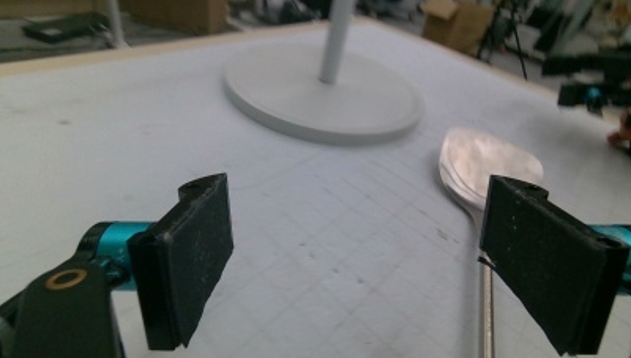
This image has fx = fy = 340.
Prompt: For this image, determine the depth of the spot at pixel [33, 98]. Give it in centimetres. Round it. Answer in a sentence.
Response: Along the camera's viewing axis, the spot at pixel [33, 98] is 27 cm out.

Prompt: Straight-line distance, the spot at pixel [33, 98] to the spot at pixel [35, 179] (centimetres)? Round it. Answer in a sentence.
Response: distance from the spot at pixel [33, 98] to the spot at pixel [35, 179] is roughly 10 cm

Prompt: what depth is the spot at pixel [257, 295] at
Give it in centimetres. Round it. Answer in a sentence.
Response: The spot at pixel [257, 295] is at a depth of 17 cm.

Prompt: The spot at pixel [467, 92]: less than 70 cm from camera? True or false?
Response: true

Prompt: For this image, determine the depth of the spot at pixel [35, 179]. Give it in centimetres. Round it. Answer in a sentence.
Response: The camera sees the spot at pixel [35, 179] at a depth of 21 cm.

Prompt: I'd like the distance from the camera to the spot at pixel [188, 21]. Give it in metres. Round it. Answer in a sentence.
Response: The z-distance from the camera to the spot at pixel [188, 21] is 2.08 m.

